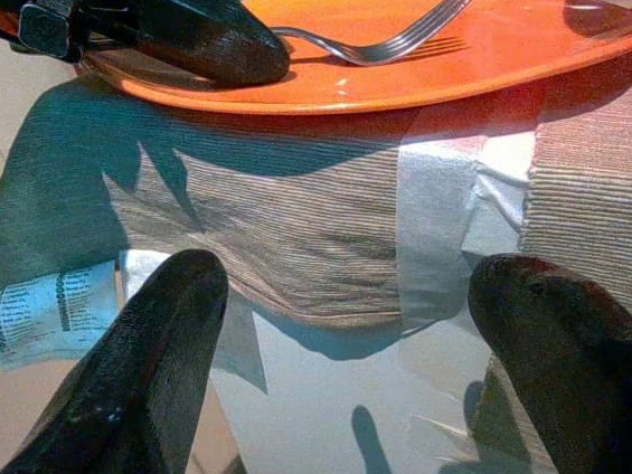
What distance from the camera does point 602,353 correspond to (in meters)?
0.065

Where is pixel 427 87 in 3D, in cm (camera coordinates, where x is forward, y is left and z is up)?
(13.1, -3.2, 4.3)

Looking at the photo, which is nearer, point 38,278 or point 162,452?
point 162,452

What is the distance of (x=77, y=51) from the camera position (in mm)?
151

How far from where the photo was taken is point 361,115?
0.147m

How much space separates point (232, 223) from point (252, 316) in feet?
0.325

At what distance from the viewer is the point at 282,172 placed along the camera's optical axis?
155mm

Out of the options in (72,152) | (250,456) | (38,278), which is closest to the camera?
(72,152)

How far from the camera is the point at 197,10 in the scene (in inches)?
6.02

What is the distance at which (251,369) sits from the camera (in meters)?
0.313

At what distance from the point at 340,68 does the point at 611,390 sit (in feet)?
0.467

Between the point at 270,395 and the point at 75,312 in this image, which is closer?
the point at 75,312

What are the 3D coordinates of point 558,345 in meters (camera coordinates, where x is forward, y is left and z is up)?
(0.073, -0.039, -0.018)

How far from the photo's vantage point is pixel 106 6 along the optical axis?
0.147 m

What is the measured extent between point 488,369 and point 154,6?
18.8 cm

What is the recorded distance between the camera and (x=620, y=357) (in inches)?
2.49

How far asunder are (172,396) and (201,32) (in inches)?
5.16

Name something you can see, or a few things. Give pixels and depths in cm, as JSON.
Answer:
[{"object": "striped grey cloth", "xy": [293, 233], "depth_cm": 16.5}]
